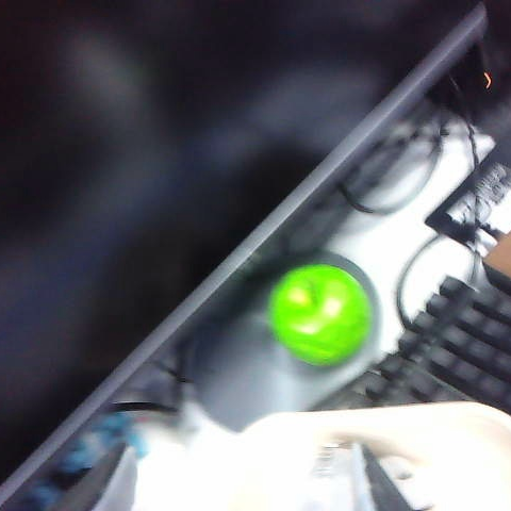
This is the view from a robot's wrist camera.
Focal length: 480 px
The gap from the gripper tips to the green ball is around 11 in.
